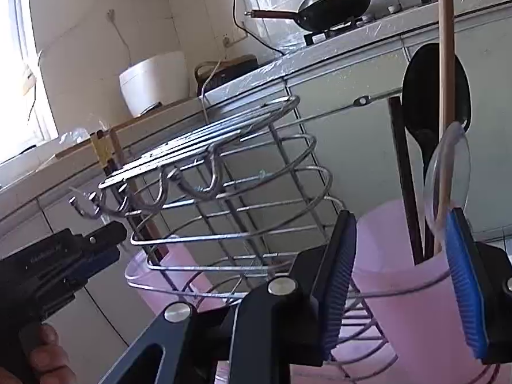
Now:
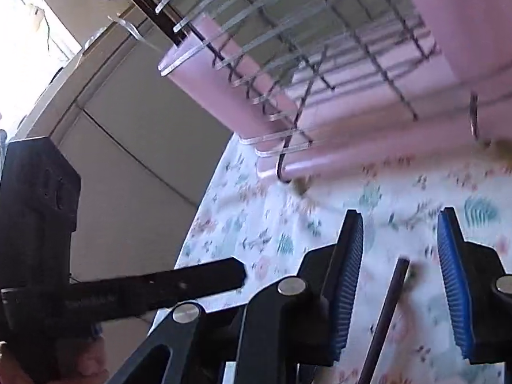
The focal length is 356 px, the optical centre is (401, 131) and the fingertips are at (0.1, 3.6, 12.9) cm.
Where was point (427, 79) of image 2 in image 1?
[384, 382]
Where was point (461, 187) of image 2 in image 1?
out of view
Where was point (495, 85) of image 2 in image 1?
out of view
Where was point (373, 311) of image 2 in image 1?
out of view
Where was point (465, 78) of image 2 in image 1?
out of view
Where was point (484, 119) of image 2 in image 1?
out of view
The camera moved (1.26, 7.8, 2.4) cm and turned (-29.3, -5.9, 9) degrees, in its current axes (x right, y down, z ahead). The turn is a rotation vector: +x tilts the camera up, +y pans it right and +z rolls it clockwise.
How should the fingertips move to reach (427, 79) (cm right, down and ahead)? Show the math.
Same point in image 1: (384, 382)
Lens distortion: too large to triangulate
Estimated depth ≈ 25.9 cm
Right of the camera = (x - centre x) · depth / focal length = (427 - 401) · 25.9 / 356 = 1.9 cm
Down from the camera = (y - centre y) · depth / focal length = (79 - 131) · 25.9 / 356 = -3.8 cm
Offset = (right, down, depth) - fingertips = (1.9, -3.8, 25.9) - (0.1, 3.6, 12.9) = (1.8, -7.4, 13.0) cm
Between the fingers? no
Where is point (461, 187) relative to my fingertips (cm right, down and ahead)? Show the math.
Same point in image 1: out of view, so can't triangulate
Estimated depth ≈ 23.0 cm
Right of the camera = (x - centre x) · depth / focal length = (461 - 401) · 23.0 / 356 = 3.9 cm
Down from the camera = (y - centre y) · depth / focal length = (187 - 131) · 23.0 / 356 = 3.6 cm
Offset = (right, down, depth) - fingertips = (3.9, 3.6, 23.0) - (0.1, 3.6, 12.9) = (3.8, 0.0, 10.1) cm
Between the fingers? no
